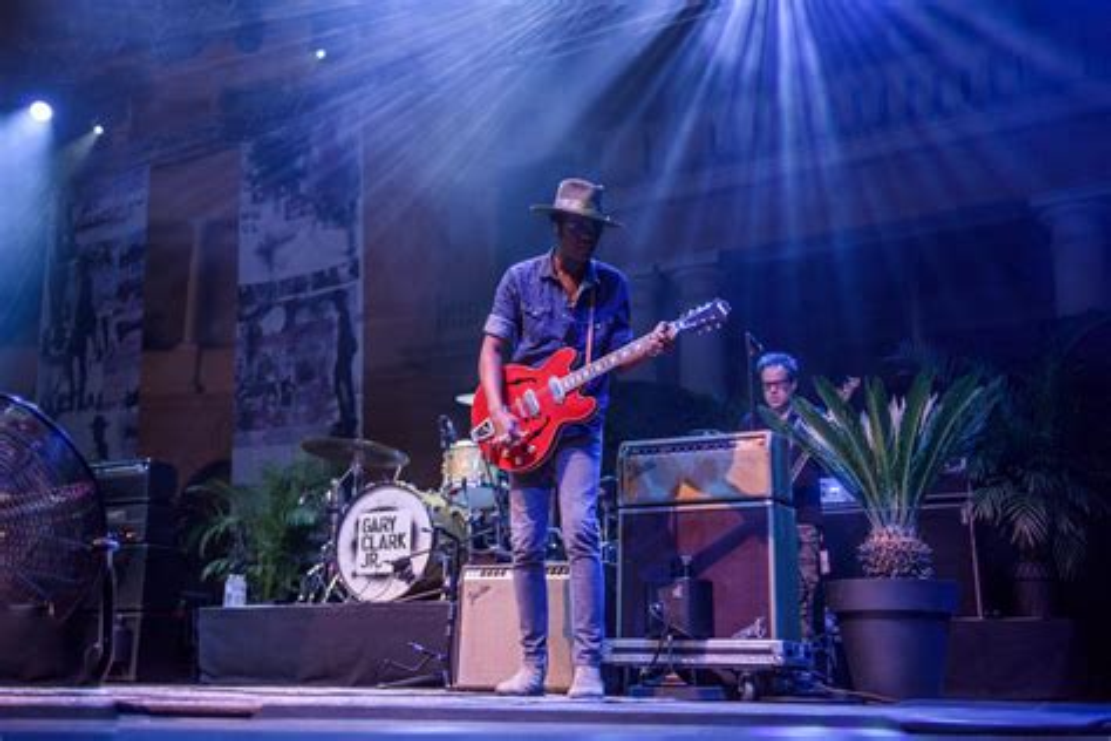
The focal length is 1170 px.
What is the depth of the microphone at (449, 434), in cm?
787.5
